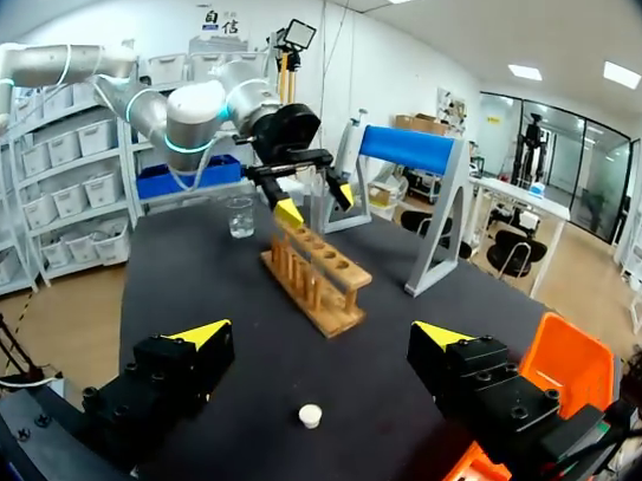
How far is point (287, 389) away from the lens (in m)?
0.253

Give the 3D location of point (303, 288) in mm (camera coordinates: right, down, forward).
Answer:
(-29, 79, 401)

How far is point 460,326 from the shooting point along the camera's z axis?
33.6cm

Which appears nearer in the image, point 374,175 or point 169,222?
point 169,222

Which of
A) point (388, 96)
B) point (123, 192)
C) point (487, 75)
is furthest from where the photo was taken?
point (487, 75)

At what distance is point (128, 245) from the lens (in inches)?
60.79

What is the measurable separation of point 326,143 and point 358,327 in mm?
2829

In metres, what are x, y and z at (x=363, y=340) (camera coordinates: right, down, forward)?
(0.059, 0.140, 0.325)

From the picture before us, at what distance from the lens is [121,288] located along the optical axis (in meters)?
1.365

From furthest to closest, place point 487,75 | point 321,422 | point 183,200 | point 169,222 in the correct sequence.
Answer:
1. point 487,75
2. point 183,200
3. point 169,222
4. point 321,422

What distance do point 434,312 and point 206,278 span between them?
411 millimetres

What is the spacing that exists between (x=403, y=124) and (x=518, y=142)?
1.616 metres

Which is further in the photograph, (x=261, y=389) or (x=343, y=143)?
(x=343, y=143)

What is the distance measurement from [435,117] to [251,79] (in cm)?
434.6

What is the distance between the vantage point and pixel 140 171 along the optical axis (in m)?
1.764

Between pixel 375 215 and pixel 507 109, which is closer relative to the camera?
pixel 375 215

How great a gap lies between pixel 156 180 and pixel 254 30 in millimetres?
1774

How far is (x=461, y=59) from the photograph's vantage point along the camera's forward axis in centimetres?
321.0

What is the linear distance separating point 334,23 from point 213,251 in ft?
10.135

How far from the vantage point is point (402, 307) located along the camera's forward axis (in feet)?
1.264

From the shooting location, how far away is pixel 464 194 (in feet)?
1.254

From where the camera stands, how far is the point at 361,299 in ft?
1.325

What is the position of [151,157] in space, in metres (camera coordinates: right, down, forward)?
(-1.579, -0.765, 1.845)
